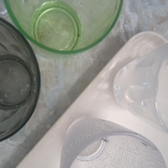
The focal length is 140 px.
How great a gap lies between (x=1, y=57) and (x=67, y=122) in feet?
0.326

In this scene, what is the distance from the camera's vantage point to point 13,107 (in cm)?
14.9

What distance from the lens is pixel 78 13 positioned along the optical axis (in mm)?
172

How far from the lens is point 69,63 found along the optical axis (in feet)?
0.555

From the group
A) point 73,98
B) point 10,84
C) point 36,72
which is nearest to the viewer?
point 36,72

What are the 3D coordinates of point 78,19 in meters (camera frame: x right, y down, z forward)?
(-0.008, -0.068, 0.172)

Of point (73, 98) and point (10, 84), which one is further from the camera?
point (73, 98)

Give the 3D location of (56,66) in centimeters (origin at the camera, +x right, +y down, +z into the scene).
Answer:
(-3.3, -1.8, 16.5)

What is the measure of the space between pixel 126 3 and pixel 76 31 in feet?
0.225

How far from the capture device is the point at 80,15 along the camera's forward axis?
173 millimetres

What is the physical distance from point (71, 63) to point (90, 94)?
4.1cm

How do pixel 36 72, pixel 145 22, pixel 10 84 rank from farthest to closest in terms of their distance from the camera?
1. pixel 145 22
2. pixel 10 84
3. pixel 36 72

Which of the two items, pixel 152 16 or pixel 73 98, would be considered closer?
pixel 73 98

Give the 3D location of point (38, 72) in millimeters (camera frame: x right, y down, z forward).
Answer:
(-29, -6, 86)

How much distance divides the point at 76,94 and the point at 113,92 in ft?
0.150

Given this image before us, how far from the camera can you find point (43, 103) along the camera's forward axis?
0.528ft

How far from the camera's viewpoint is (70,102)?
169mm

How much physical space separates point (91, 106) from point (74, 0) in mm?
114

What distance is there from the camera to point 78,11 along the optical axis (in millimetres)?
172

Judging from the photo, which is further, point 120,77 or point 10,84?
point 120,77

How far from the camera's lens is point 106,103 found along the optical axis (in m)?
0.178

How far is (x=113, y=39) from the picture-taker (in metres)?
0.184

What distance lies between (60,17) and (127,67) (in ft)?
0.316
